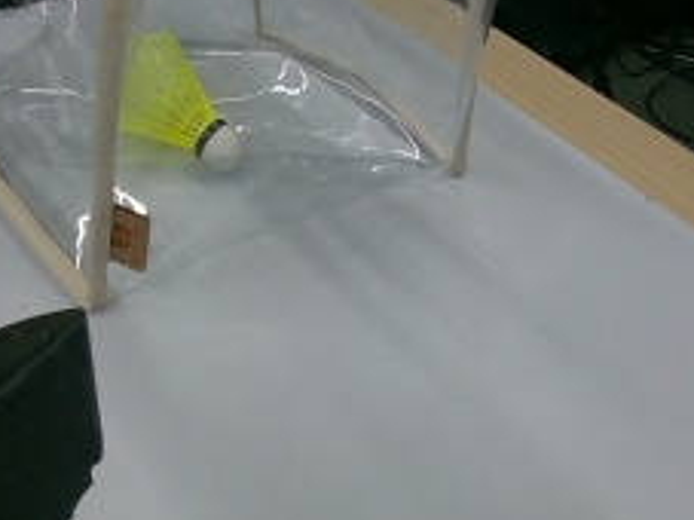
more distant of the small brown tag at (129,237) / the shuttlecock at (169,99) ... The shuttlecock.
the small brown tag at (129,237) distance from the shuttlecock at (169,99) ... 11.3 centimeters.
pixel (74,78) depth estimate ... 42.5 centimeters.
